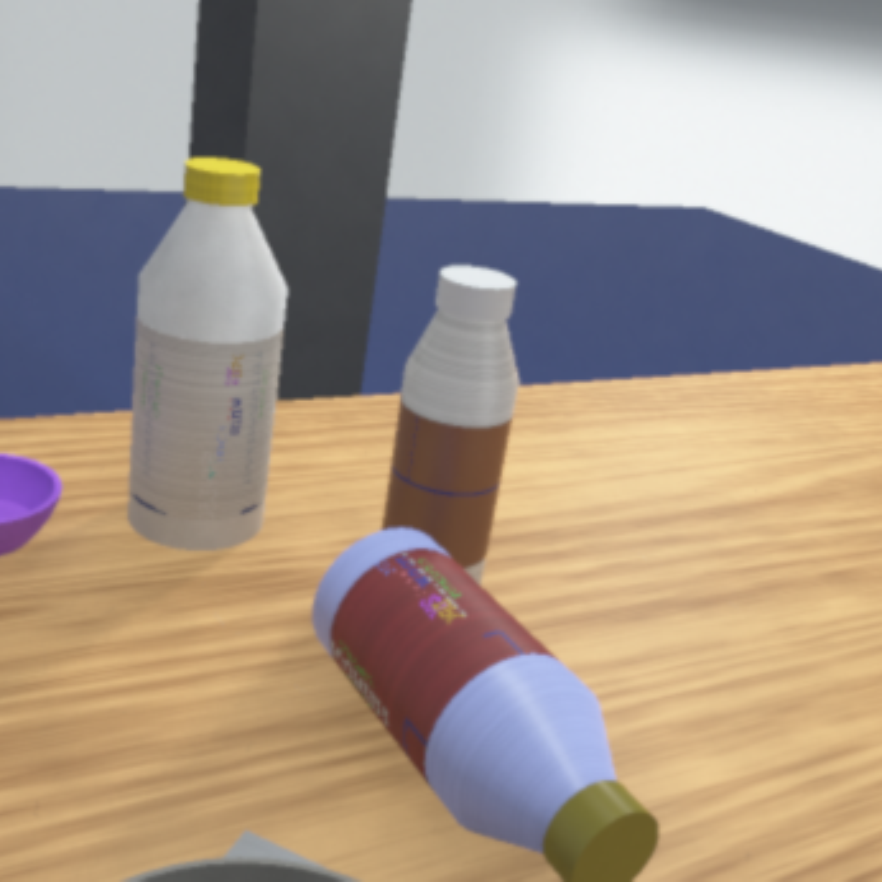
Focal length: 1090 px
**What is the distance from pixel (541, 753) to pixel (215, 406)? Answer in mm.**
around 203 millimeters

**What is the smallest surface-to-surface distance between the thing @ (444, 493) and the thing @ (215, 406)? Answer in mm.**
around 55 millimeters

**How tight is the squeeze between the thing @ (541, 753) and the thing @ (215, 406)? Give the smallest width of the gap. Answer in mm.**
around 91 millimeters

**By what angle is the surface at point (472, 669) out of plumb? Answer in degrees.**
around 61°

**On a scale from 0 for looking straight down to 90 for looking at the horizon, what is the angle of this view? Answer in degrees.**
around 67°

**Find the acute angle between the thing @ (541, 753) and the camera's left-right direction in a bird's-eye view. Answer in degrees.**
around 59°

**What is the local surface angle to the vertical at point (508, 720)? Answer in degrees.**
around 47°

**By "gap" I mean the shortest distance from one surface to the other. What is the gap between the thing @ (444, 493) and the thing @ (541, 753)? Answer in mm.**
around 32 millimeters

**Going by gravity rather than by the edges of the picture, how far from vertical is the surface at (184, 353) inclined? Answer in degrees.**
around 0°

